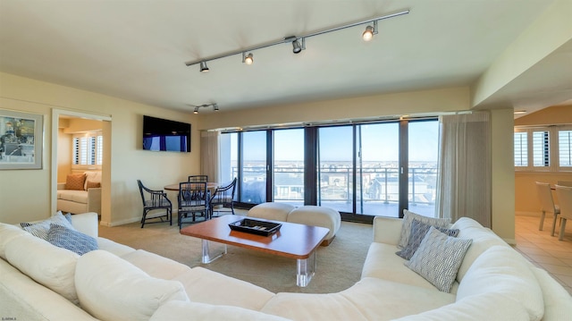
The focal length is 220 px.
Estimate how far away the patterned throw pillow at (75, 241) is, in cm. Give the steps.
Endpoints: (48, 230), (97, 249)
Real size: about 38.6 cm
Size in the image = sqrt((97 - 48)^2 + (249 - 230)^2) = 53 px
Distance = focal length * real size / size in the image = 220 * 38.6 / 53 = 160.2 cm
